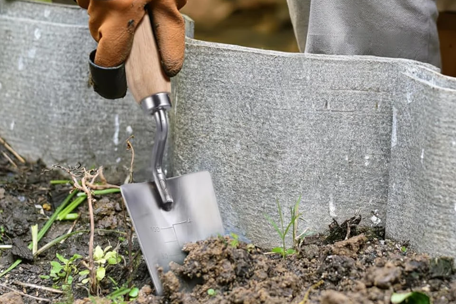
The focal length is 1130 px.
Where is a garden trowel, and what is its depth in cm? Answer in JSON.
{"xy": [163, 195], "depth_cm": 108.2}
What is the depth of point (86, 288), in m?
1.055
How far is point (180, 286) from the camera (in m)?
1.018
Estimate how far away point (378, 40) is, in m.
1.146
